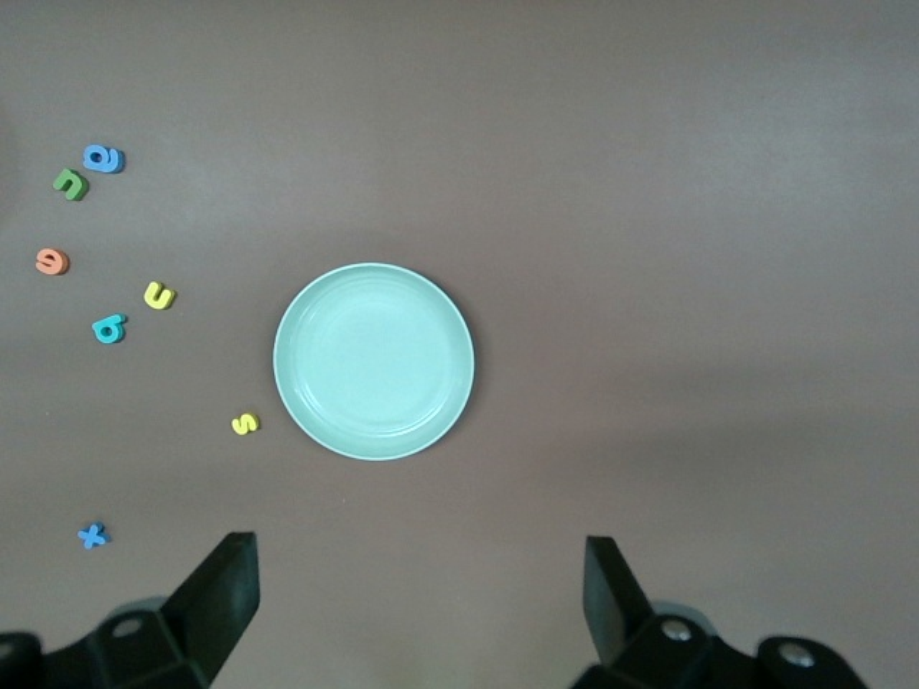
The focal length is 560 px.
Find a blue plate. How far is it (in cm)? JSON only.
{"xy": [375, 359], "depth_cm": 56.7}
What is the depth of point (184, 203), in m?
0.548
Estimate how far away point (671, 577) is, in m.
0.610
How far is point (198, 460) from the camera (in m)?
0.593
